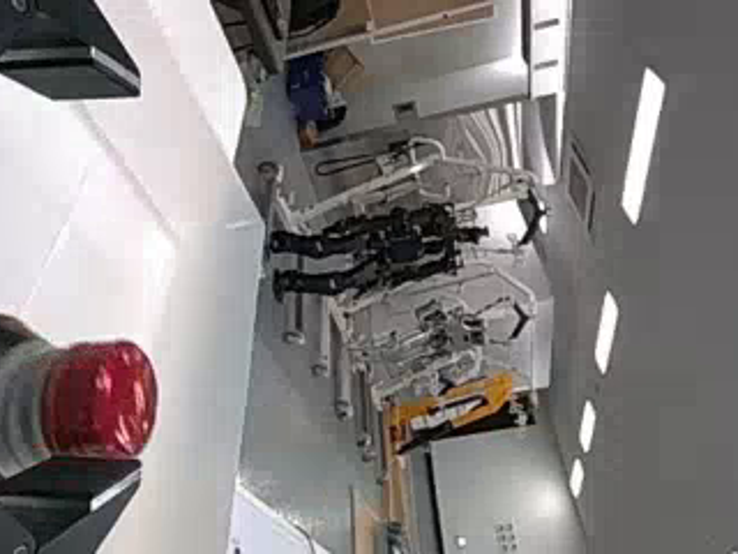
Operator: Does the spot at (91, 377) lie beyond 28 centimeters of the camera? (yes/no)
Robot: no
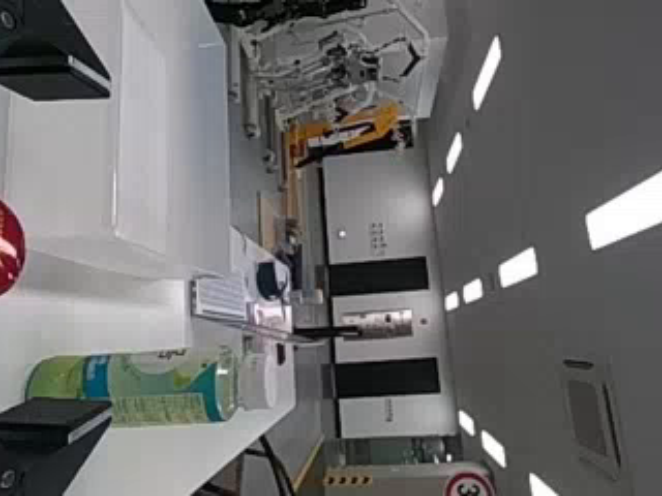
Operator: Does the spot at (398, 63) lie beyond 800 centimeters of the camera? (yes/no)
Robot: no
